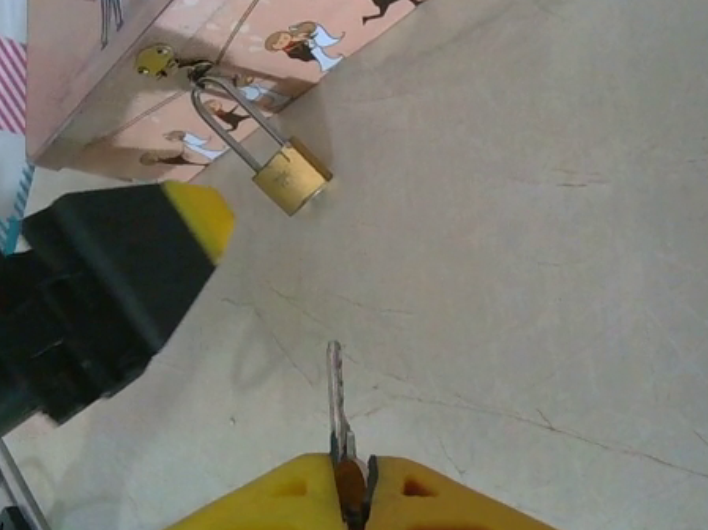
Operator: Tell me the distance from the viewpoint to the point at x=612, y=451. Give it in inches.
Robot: Approximately 7.4 inches.
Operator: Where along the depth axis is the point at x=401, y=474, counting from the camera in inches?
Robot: The camera is 3.3 inches from the point at x=401, y=474.
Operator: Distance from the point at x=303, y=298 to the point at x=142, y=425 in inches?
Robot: I'd say 6.3 inches.
